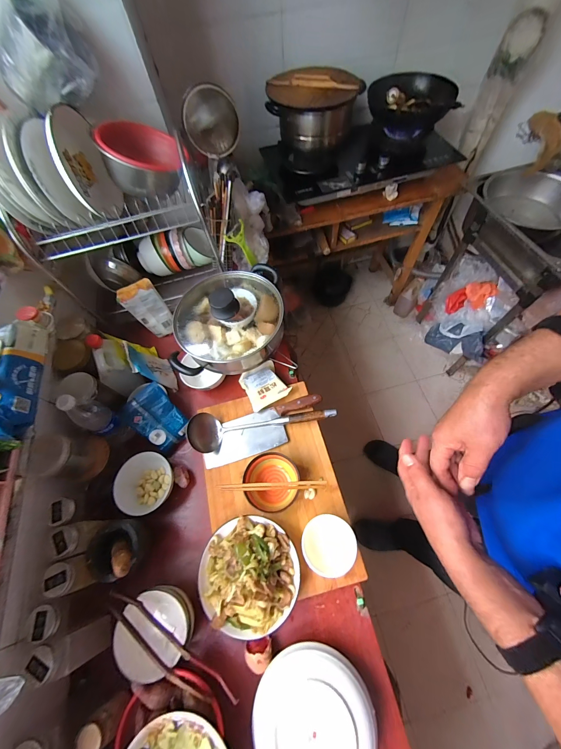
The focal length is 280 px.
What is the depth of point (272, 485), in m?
0.578
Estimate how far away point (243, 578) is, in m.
0.511
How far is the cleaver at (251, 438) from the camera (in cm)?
70.8
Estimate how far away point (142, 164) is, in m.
0.588
